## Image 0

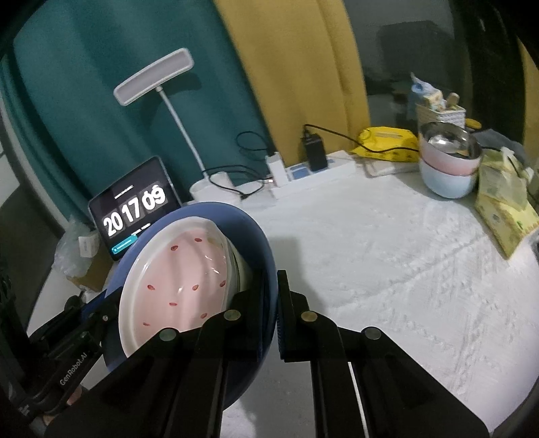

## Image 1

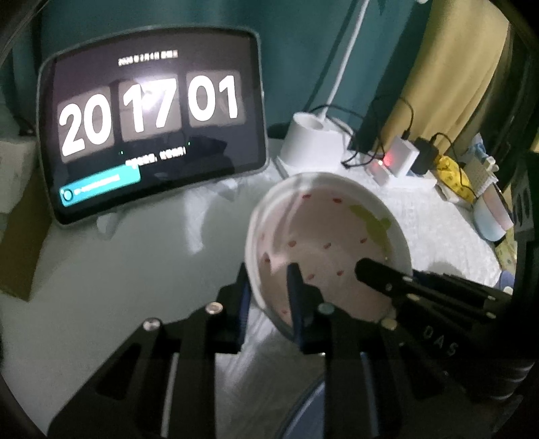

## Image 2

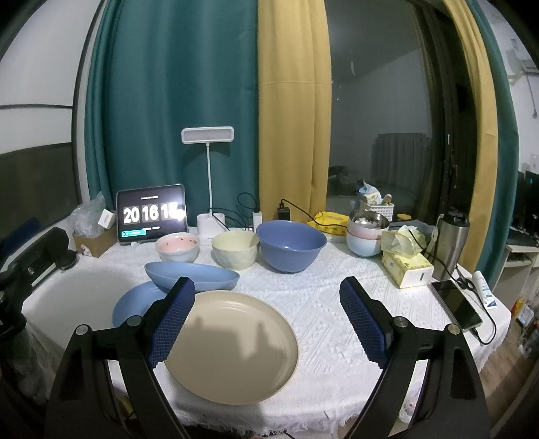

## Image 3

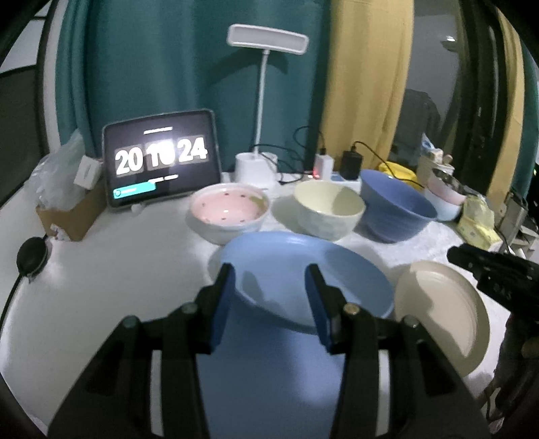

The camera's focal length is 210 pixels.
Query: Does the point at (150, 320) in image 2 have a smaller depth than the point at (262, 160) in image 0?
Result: Yes.
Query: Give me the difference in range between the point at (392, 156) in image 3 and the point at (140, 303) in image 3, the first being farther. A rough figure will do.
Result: About 0.59 metres.
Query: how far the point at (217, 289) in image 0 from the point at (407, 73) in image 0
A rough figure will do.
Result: About 0.74 metres.
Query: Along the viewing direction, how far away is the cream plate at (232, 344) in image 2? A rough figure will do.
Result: About 0.27 metres.
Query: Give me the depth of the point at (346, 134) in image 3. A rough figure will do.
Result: About 0.46 metres.
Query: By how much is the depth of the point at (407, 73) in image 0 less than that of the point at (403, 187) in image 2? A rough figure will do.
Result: 0.65 metres.
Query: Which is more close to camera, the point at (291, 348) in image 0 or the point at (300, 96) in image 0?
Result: The point at (291, 348) in image 0.
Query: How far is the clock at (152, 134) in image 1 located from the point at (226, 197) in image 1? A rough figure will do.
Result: About 0.10 metres.
